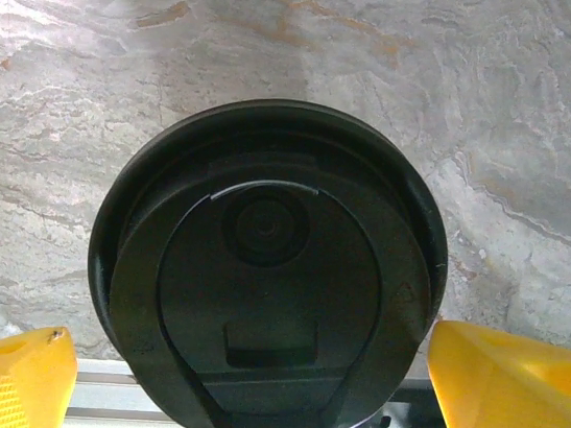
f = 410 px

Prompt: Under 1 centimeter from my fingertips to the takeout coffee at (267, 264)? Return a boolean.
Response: False

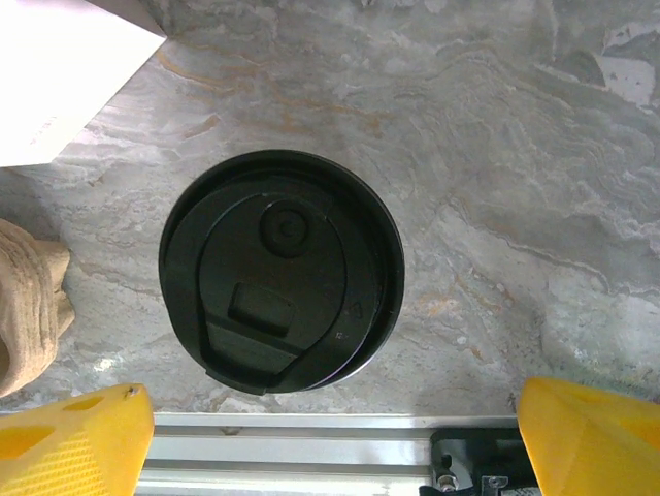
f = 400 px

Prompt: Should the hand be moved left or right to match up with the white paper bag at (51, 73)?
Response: Left!

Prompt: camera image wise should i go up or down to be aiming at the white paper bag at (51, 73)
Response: Move the hand up.

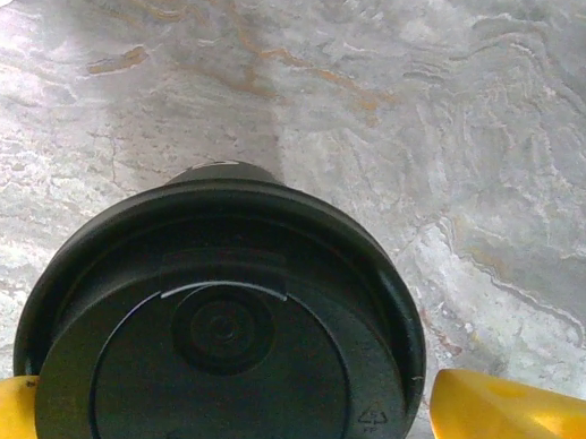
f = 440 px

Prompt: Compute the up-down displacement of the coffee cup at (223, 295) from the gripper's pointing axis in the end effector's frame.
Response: 2.8 centimeters up.

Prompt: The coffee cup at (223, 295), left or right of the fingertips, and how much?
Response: Estimate: 0.3 centimeters left.

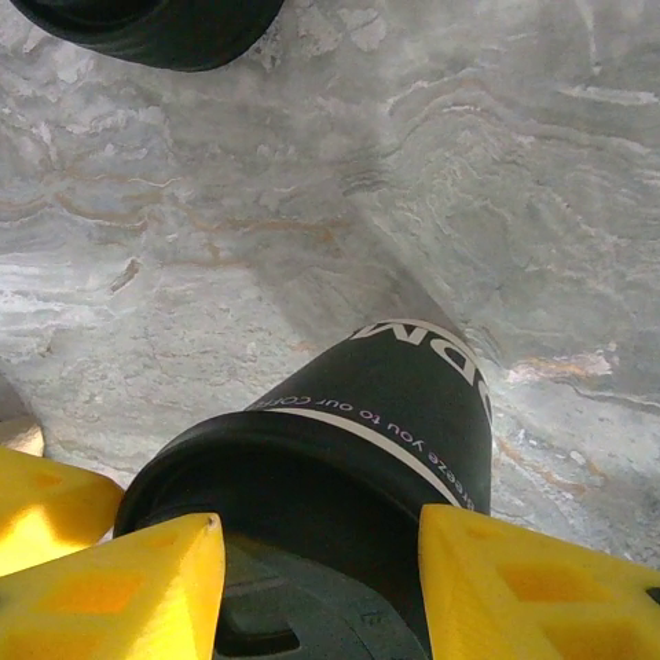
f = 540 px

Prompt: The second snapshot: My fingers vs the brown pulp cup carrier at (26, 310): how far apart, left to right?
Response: About 16.7 centimeters left.

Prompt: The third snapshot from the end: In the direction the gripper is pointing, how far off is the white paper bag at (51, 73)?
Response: Estimated 13.6 centimeters.

